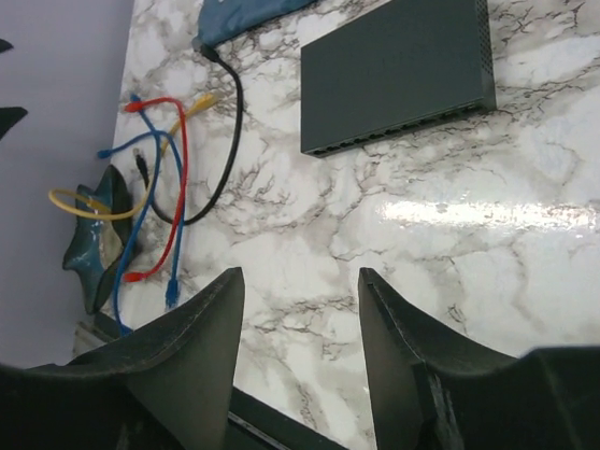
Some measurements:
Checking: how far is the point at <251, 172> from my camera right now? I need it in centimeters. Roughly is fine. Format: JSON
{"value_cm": 45}
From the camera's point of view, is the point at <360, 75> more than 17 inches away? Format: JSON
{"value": false}
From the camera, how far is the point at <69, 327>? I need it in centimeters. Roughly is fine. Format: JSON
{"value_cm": 73}
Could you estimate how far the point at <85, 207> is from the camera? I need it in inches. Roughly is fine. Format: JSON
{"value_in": 26}
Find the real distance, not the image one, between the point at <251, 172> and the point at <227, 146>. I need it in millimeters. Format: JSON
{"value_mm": 58}
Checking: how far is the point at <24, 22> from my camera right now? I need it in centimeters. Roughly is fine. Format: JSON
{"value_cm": 64}
